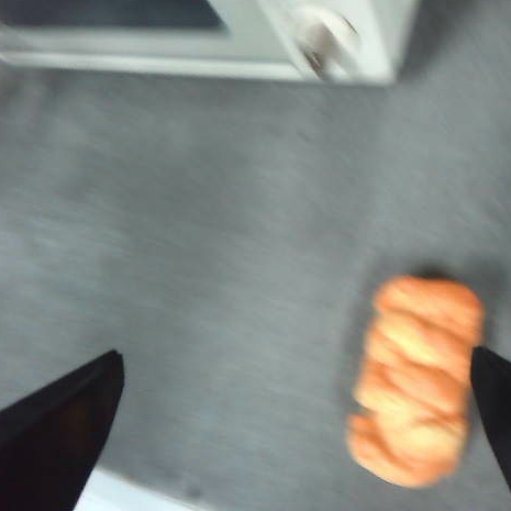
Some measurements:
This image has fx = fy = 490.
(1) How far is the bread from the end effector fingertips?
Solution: 14.3 centimetres.
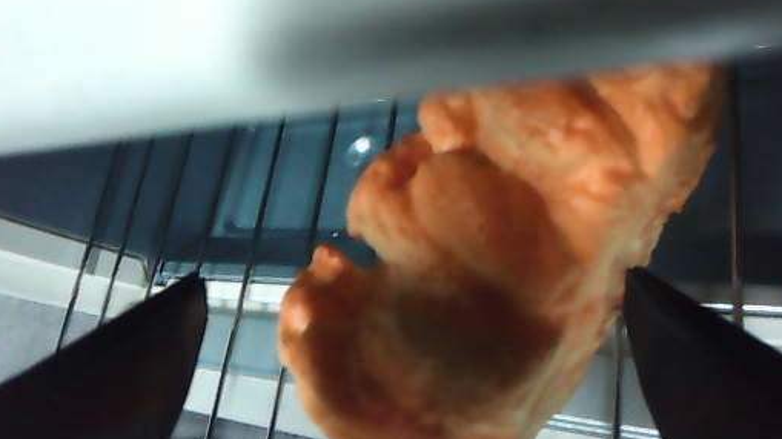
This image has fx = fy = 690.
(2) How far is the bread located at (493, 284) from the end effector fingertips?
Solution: 1.7 centimetres.
